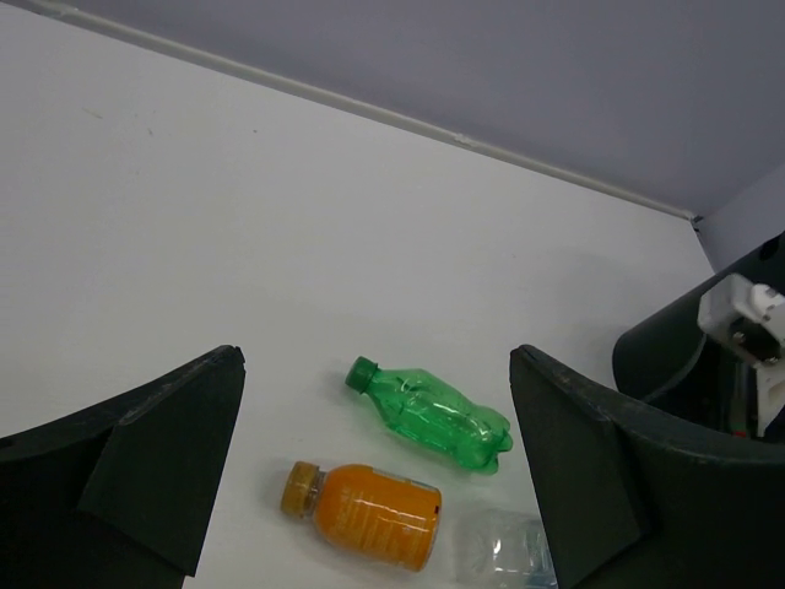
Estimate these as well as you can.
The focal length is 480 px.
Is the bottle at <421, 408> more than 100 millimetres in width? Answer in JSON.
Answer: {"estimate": false}
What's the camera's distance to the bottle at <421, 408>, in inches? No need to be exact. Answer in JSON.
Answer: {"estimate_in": 17}
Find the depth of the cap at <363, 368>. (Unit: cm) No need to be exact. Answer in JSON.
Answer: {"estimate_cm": 43}
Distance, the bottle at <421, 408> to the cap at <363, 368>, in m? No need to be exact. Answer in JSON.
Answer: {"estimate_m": 0.06}
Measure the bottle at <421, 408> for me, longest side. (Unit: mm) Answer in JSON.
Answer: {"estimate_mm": 160}
